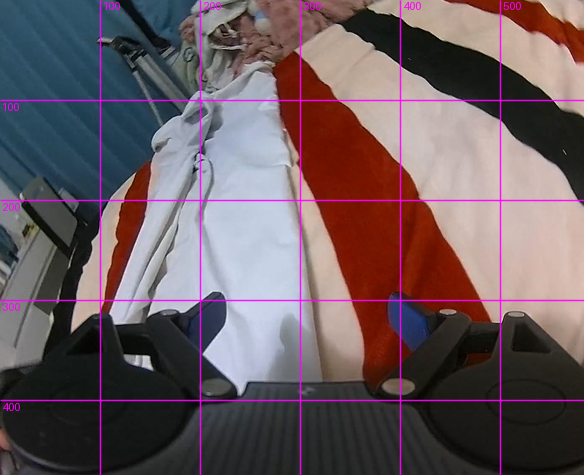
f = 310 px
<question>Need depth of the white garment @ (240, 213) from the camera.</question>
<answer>335 millimeters.</answer>
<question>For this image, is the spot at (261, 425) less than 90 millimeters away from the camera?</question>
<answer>Yes.</answer>
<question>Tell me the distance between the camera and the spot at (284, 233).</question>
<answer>282 millimeters.</answer>
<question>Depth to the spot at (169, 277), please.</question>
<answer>355 millimeters.</answer>
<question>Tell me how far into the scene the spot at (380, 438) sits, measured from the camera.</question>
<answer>45 millimeters.</answer>
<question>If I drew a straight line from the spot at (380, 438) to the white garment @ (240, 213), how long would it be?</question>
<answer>305 millimeters.</answer>
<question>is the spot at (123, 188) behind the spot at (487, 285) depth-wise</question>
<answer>Yes.</answer>
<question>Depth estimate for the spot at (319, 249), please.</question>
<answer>267 millimeters.</answer>
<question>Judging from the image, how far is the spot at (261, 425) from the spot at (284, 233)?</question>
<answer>236 millimeters.</answer>
